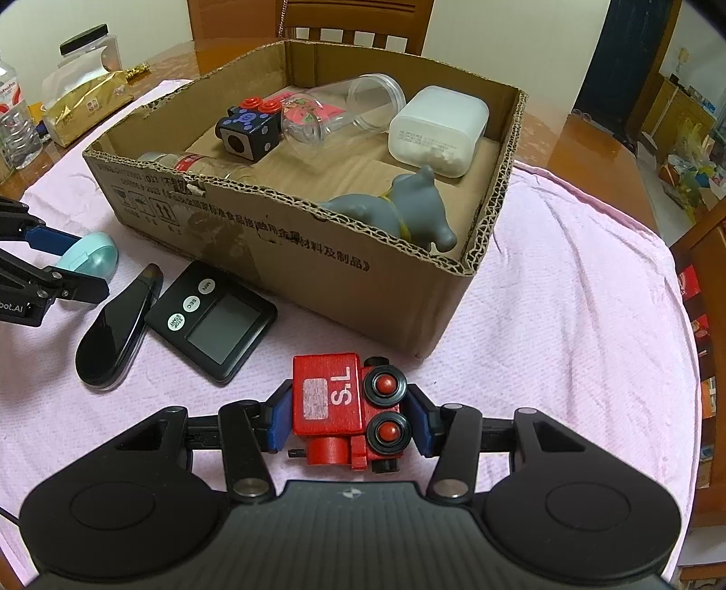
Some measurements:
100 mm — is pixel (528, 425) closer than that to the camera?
Yes.

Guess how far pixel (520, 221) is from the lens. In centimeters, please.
I'd say 23.2 cm.

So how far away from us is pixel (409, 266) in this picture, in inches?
Around 4.5 in.

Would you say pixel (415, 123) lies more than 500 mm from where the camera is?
No.

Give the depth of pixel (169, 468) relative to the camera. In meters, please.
It's about 0.057 m away.

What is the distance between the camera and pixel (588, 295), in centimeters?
Estimated at 19.7 cm.

